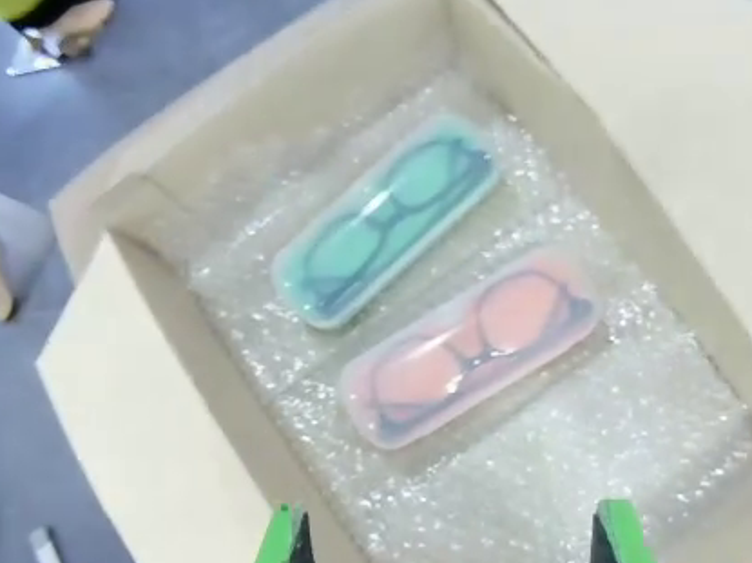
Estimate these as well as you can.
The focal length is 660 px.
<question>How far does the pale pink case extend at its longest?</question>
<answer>17.6 cm</answer>
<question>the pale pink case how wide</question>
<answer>6.6 cm</answer>
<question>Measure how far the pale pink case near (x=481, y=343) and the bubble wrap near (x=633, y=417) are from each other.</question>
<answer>10.7 cm</answer>
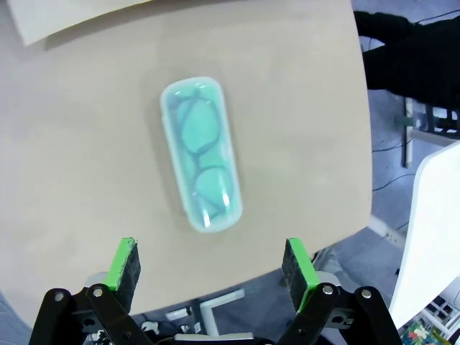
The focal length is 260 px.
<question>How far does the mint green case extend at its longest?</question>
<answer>16.1 cm</answer>
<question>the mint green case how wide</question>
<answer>6.2 cm</answer>
